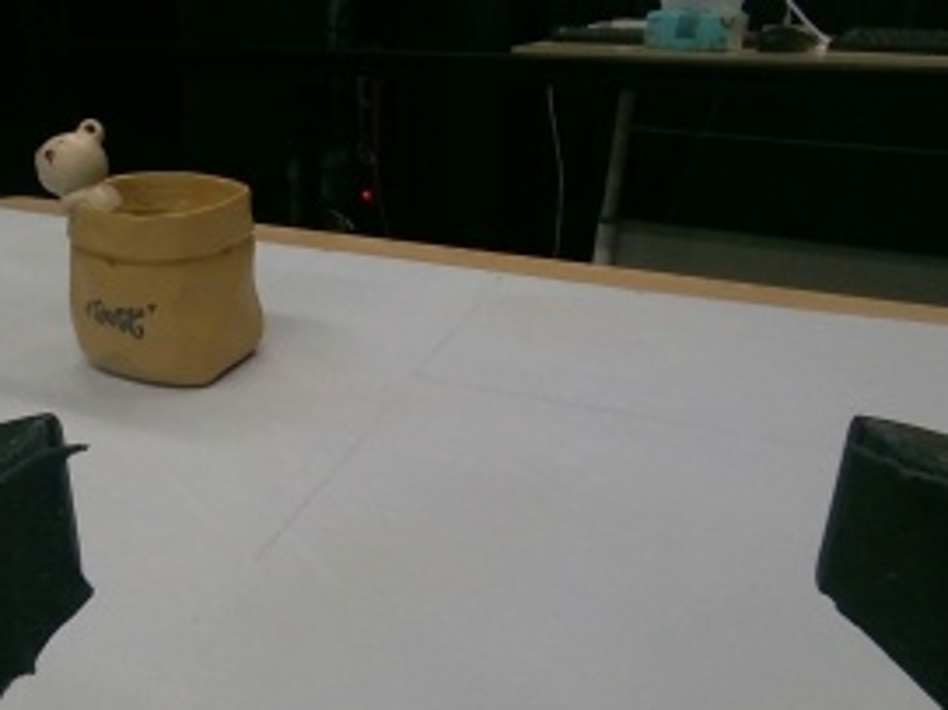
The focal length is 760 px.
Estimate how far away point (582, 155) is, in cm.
163.6
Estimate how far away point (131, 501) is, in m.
0.260
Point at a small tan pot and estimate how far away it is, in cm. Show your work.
Location: (166, 306)
Edge pixels: (70, 282), (252, 274)
Size in pixels = √((252 − 70)² + (282 − 274)²) = 182 px
Actual size ≈ 7.7 cm
Distance from the camera = focal length × actual size ÷ size in pixels = 760 × 7.7 ÷ 182 = 32.2 cm
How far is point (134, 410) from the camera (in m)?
0.317
